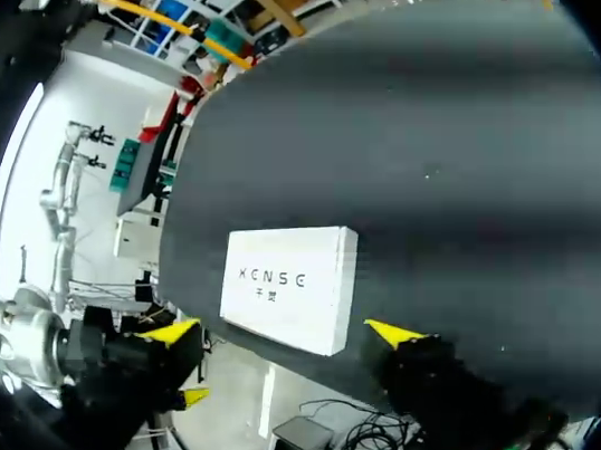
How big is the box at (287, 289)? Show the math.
Physical span ~ 15.0 cm
Edge pixels: (281, 343), (295, 227)
Span in the image = sqrt((295 - 281)**2 + (343 - 227)**2) = 117 px
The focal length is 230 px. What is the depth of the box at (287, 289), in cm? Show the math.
Distance = focal length * physical span / span in the image = 230 * 15.0 / 117 = 29.5 cm
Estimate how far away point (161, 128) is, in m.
1.172
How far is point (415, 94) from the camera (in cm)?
24.1
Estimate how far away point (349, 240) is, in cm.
25.8
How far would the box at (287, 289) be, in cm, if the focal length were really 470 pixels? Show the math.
Distance = focal length * physical span / span in the image = 470 * 15.0 / 117 = 60.3 cm
